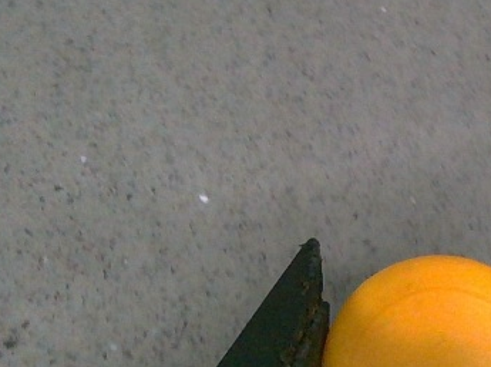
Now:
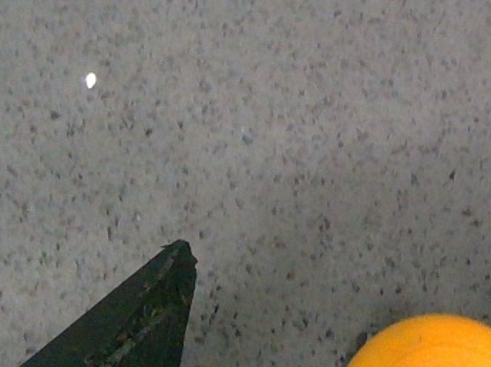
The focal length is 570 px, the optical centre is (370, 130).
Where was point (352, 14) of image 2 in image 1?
[280, 95]
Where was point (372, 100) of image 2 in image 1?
[296, 162]
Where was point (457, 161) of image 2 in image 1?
[359, 203]
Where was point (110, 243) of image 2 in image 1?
[105, 281]
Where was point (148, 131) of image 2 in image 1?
[129, 196]
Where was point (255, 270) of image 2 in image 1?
[212, 294]
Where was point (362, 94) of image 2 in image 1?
[288, 158]
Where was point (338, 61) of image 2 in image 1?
[270, 133]
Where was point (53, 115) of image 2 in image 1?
[56, 188]
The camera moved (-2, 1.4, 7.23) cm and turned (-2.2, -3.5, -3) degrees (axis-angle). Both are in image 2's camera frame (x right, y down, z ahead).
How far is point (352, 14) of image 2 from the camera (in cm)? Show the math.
In image 1: (280, 95)
Lens distortion: small
Without the rotation = (280, 95) rotated by (2.2, 3.5, 3) degrees = (318, 70)
Shift in y = 70 - 14 = 56 px
Pixels from centre = 70 - 130 = -60 px
Depth = (focal length * move down - pixels from centre * move ahead) / shift = (570 * 1.4 - (-60) * 7.23) / 56 = (798 - (-433.8)) / 56 = 1231.8 / 56 = 22.0 cm
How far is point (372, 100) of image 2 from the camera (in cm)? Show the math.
In image 1: (296, 162)
Lens distortion: small
Without the rotation = (296, 162) rotated by (2.2, 3.5, 3) degrees = (330, 137)
Shift in x = 330 - 372 = -42 px
Pixels from centre = 330 - 370 = -40 px
Depth = (focal length * move right - pixels from centre * move ahead) / shift = (570 * (-2) - (-40) * 7.23) / (-42) = (-1140 - (-289.2)) / (-42) = -850.8 / (-42) = 20.3 cm
